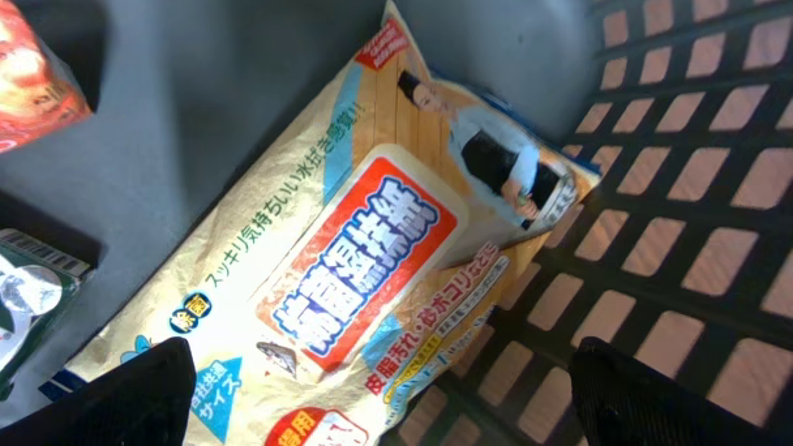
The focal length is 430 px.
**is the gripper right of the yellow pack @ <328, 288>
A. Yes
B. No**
A. Yes

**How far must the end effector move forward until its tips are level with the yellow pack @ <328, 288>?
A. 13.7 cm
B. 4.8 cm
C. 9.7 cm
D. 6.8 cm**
D. 6.8 cm

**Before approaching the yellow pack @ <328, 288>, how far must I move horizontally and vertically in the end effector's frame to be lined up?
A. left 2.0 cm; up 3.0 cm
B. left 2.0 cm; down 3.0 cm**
B. left 2.0 cm; down 3.0 cm

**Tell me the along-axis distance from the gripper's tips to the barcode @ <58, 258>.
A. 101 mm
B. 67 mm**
B. 67 mm

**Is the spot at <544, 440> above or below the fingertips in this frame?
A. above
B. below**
B. below

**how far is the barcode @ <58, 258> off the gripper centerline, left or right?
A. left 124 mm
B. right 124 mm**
A. left 124 mm

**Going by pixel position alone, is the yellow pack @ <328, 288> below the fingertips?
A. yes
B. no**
B. no

